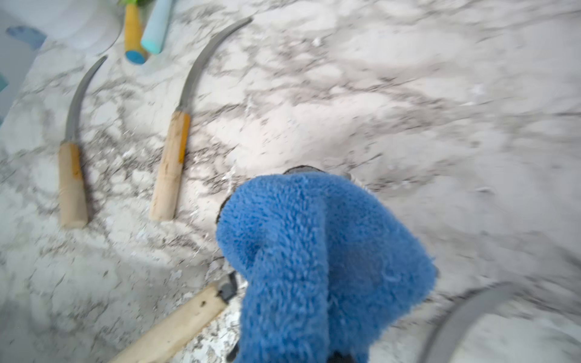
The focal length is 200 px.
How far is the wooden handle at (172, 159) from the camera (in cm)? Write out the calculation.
True span ≈ 12.6 cm
Edge pixels: (160, 220), (183, 112)
Apparent span = √((183 - 160)² + (220 - 112)²) = 110 px
Depth = focal length · true span / apparent span = 200 · 12.6 / 110 = 22.9 cm
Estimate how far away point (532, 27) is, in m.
0.197
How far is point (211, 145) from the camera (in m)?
0.255
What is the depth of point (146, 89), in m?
0.309
